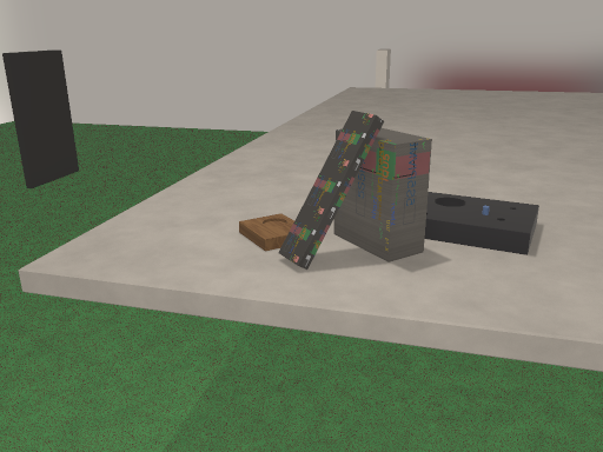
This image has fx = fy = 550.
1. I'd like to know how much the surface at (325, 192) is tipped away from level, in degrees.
roughly 57 deg
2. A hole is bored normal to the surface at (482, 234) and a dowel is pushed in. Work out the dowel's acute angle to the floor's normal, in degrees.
roughly 90 deg
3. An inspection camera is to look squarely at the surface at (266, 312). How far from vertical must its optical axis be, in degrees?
roughly 90 deg
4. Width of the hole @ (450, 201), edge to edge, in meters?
roughly 0.043 metres
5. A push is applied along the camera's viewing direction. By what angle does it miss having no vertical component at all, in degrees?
roughly 20 deg
